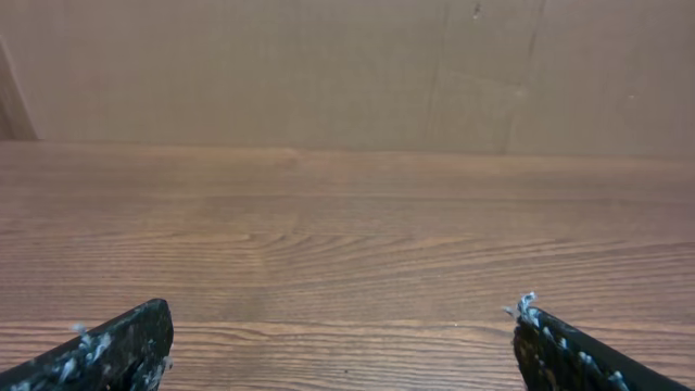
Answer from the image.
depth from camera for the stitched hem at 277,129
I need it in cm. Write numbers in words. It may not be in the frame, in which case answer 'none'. none
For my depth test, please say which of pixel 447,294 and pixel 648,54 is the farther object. Pixel 648,54
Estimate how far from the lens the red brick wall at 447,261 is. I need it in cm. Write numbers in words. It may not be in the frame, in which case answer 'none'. none
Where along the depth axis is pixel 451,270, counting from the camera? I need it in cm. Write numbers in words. Thirty-six centimetres
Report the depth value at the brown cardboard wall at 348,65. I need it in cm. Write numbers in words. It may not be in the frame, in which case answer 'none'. Fifty-six centimetres
